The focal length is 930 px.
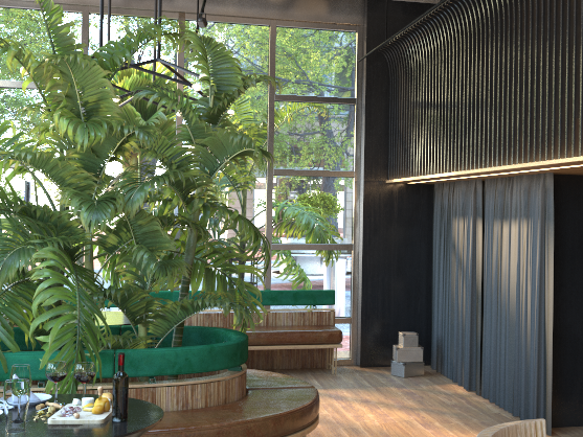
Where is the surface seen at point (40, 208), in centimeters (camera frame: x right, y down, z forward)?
(-161, -7, 629)

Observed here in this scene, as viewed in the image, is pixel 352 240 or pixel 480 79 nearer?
pixel 480 79

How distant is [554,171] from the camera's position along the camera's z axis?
6.88 m

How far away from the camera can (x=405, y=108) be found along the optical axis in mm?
9578

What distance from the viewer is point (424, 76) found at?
888 centimetres

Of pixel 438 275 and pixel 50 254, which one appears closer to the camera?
pixel 50 254

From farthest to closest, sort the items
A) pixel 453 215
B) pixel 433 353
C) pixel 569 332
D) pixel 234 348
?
1. pixel 433 353
2. pixel 453 215
3. pixel 569 332
4. pixel 234 348

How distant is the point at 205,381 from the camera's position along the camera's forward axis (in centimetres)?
590

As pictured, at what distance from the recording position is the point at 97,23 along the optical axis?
9966 mm

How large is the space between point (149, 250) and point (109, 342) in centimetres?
73

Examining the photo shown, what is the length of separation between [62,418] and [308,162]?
6.37m

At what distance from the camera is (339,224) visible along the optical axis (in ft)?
34.0

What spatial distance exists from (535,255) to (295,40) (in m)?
4.20

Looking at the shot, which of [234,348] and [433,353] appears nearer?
[234,348]

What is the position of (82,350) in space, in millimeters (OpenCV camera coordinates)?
(-1169, 746, 5472)

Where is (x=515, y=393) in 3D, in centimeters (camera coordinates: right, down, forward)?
(187, 147, 763)

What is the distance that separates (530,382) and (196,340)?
2.65 metres

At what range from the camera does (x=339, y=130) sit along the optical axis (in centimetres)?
1035

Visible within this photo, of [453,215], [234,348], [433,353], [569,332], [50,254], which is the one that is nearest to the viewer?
[50,254]

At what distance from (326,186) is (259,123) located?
1.00 metres

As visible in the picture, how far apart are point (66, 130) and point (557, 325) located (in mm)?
3964

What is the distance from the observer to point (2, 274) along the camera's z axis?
221 inches

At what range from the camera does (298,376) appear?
9.61 meters
